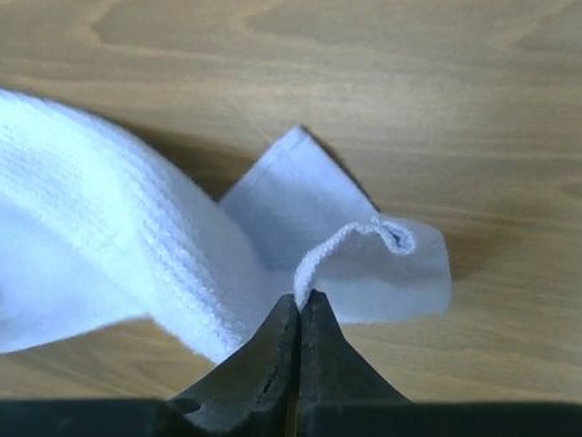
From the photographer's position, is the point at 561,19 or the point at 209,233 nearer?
the point at 561,19

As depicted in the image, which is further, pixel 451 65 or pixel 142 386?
pixel 142 386

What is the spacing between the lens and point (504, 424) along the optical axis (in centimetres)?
3.2

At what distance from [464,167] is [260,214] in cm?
11.0

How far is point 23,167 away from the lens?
14.15 inches

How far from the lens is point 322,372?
88mm

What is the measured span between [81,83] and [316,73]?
0.16 meters

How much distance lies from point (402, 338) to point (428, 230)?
0.190 ft

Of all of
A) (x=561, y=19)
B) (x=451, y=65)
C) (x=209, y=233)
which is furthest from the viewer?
(x=209, y=233)

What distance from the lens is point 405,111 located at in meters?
0.24

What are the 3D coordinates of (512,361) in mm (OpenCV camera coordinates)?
(102, 66, 239)

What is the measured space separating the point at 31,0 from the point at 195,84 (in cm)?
13.7

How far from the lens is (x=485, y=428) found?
1.25 inches

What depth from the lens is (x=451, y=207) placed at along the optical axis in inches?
9.47

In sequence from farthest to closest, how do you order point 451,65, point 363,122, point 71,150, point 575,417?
point 71,150 → point 363,122 → point 451,65 → point 575,417

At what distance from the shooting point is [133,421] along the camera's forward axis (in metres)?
0.03

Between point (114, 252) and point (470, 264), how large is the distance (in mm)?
211

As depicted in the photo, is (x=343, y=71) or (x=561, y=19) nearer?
(x=561, y=19)

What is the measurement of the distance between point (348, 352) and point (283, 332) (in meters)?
0.02

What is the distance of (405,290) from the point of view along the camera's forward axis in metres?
0.25

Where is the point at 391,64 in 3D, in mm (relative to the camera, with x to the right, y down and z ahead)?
(46, -70, 243)

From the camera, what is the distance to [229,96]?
288 millimetres

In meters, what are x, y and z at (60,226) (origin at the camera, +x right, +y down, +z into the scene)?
(-0.149, 0.005, 0.353)
